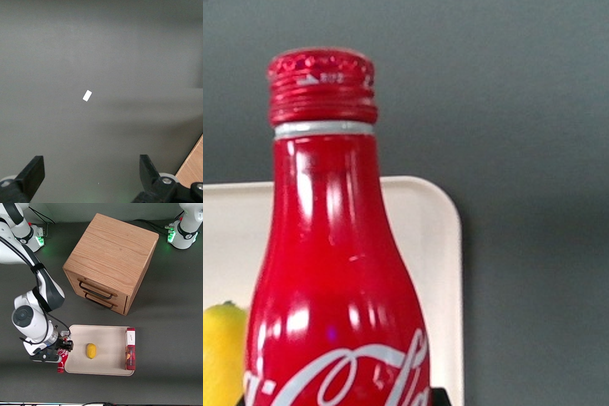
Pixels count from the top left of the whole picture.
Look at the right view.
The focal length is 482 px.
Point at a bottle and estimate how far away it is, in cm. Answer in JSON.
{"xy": [334, 320], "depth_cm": 10.6}
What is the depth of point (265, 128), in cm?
33.3
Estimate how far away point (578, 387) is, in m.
0.292
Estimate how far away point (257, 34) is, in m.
0.338
